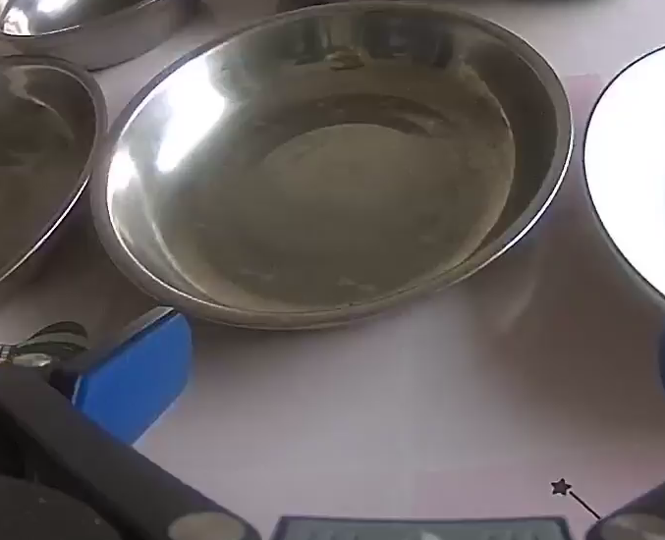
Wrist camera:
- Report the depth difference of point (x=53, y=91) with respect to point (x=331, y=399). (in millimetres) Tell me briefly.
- 115 mm behind.
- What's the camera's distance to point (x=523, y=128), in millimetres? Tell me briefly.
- Approximately 295 mm.
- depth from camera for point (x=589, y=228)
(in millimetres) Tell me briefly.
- Around 279 mm.
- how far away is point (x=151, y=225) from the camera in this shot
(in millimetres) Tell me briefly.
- Close to 303 mm.
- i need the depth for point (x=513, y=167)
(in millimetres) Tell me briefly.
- Maybe 289 mm.
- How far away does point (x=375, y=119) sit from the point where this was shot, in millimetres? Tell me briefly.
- Estimated at 339 mm.
